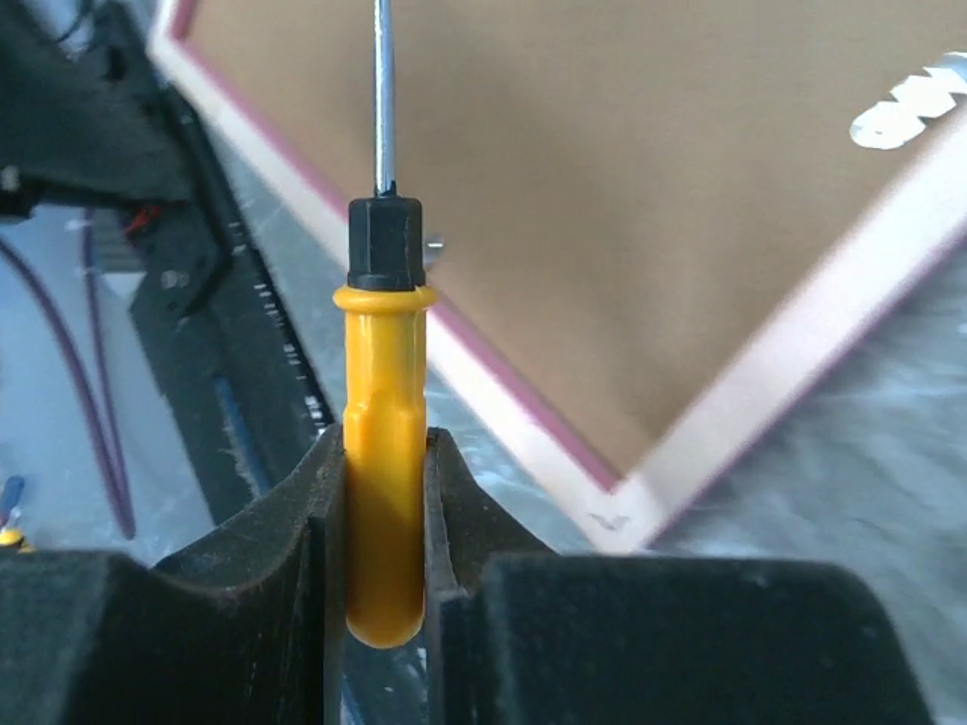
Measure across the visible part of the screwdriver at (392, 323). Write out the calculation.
True size ≈ 1.4 cm
Edge pixels: (346, 323), (425, 323)
Size in the image = 425 − 346 = 79 px
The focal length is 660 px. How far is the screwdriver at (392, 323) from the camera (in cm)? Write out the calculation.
Distance = focal length × true size / size in the image = 660 × 1.4 / 79 = 11.7 cm
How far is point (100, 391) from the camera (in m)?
0.466
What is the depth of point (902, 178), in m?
0.141
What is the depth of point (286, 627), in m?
0.069
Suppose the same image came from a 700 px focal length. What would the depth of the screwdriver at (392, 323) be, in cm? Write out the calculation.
Distance = focal length × true size / size in the image = 700 × 1.4 / 79 = 12.4 cm
